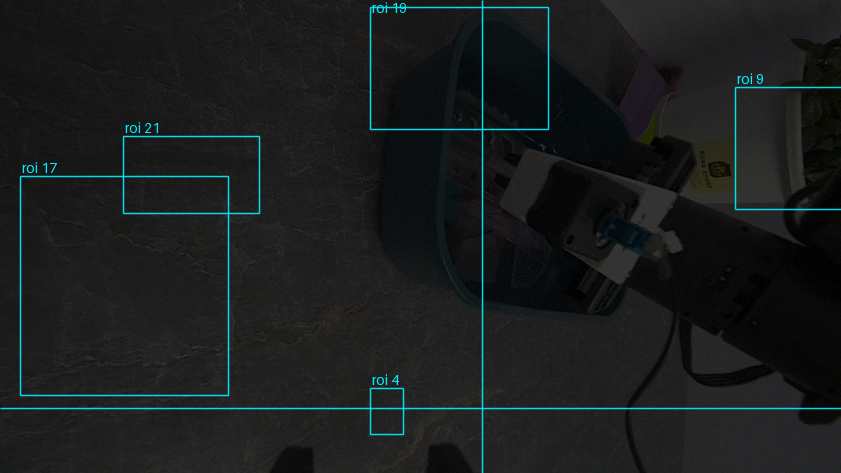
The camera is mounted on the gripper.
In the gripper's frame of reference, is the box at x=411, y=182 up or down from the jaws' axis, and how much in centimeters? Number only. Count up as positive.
1.1
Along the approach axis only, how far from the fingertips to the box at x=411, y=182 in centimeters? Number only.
15.6
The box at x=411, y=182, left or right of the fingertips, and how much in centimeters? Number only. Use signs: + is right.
2.8
